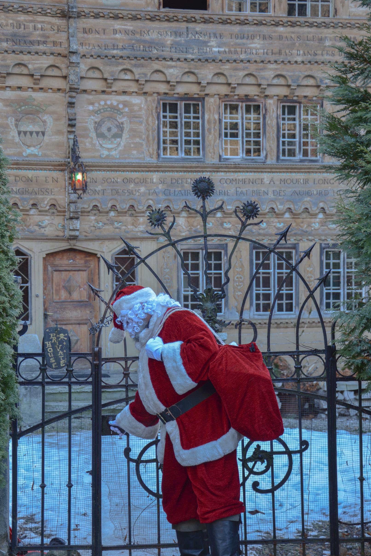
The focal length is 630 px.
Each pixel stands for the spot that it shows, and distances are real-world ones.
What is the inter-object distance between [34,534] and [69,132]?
9.21 meters

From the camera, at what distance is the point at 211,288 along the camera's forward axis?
4.73m

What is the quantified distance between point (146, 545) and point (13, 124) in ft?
34.9

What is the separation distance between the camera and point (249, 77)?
13959mm

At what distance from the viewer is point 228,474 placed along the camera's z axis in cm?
377

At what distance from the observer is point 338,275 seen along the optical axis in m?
14.5

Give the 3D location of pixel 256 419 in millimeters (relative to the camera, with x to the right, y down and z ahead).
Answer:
(417, 830, 3651)

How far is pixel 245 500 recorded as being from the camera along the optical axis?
16.3ft

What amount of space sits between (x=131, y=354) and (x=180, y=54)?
6.57 metres

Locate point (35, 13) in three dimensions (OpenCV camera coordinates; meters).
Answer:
(-3.09, -5.44, 13.06)

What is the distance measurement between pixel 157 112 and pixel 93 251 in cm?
332

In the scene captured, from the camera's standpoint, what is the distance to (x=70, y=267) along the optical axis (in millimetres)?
13469

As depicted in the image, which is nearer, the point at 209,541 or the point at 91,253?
the point at 209,541

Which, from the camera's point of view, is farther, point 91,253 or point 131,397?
point 91,253

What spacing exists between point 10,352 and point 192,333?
4.29ft

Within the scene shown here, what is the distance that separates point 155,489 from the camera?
7.31m

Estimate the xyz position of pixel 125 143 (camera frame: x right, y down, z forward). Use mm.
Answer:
(-1279, -2870, 13507)

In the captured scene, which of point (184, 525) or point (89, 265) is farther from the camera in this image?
point (89, 265)

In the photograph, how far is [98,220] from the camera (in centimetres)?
1337

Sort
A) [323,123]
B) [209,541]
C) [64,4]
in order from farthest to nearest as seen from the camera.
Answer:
[64,4]
[323,123]
[209,541]

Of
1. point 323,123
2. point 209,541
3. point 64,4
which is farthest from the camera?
point 64,4

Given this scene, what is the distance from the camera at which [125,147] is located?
13521 millimetres

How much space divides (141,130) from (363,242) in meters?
10.0
